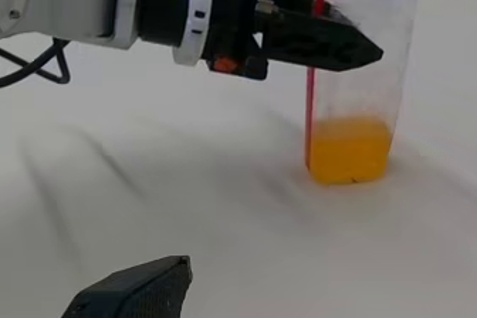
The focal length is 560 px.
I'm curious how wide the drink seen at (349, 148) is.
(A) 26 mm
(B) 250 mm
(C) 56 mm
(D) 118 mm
(C) 56 mm
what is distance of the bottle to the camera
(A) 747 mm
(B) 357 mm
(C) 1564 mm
(B) 357 mm
